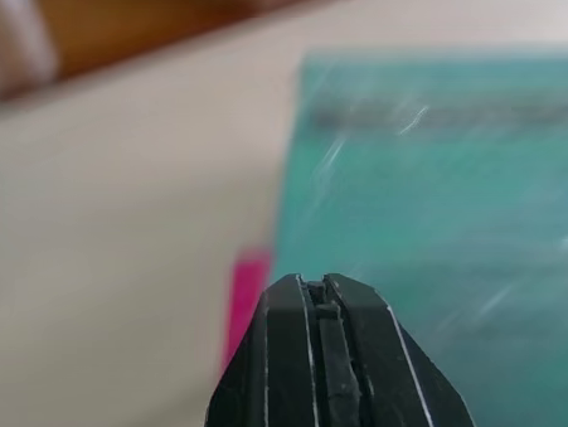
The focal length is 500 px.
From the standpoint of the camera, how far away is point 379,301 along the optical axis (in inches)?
3.05

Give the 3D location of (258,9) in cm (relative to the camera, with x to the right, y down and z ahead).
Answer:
(-1.8, -14.3, 35.5)

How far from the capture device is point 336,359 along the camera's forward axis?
0.07 metres

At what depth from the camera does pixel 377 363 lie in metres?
0.06

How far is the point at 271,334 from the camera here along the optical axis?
0.07m

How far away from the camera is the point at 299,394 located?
0.197ft

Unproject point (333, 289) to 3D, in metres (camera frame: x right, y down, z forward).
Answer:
(0.008, 0.013, 0.082)

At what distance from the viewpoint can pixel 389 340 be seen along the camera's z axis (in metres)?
0.07

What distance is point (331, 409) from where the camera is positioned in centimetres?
5.9

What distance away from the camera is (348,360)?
65 millimetres

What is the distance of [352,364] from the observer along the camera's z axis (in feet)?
0.21
